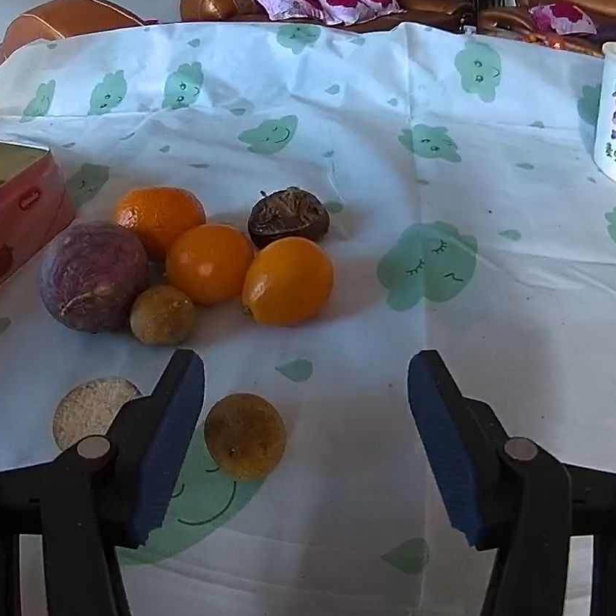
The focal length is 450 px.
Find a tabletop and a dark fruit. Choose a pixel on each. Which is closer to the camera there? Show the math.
Tabletop: pixel (554, 310), depth: about 18.6 cm
Dark fruit: pixel (286, 215), depth: about 22.4 cm
Comparison: 18.6 < 22.4
Closer to the camera: tabletop
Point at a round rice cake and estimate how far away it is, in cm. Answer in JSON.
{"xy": [92, 409], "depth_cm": 12.6}
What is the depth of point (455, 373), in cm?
16.3
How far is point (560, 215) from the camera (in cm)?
24.8
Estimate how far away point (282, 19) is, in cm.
220.1
